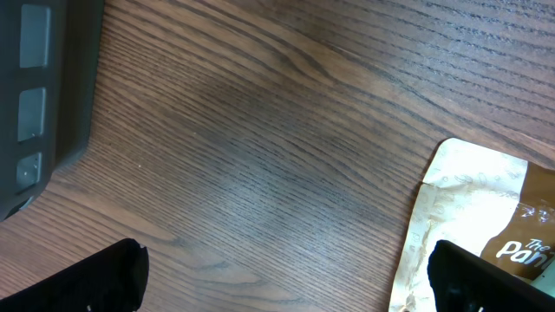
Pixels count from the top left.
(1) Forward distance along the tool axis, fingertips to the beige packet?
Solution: 0.050 meters
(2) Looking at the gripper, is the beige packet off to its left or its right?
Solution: right
